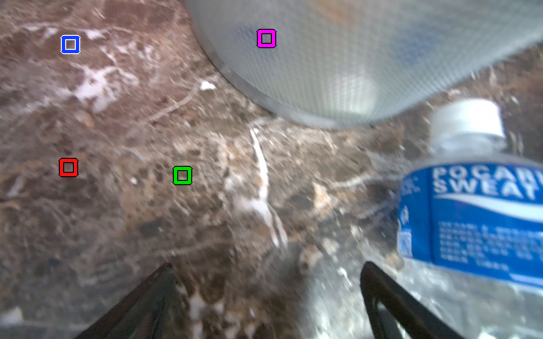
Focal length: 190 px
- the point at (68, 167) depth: 10.2 centimetres
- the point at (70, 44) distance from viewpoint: 11.7 centimetres
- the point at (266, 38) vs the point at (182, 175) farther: the point at (182, 175)
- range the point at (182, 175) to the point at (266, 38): 8.2 centimetres
